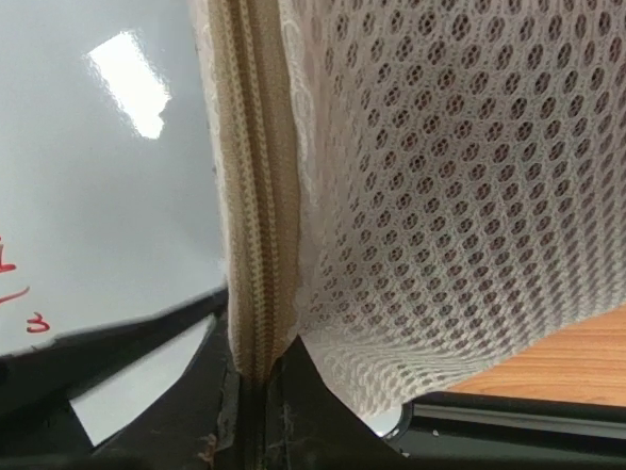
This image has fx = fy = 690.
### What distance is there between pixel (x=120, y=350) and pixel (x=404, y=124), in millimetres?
116 mm

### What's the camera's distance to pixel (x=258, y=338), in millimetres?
114 mm

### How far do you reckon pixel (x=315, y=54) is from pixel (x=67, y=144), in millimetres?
218 mm

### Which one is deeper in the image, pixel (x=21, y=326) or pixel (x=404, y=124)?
pixel (x=21, y=326)

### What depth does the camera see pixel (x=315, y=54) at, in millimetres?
107 mm

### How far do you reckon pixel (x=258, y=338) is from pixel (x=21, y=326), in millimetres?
265 mm

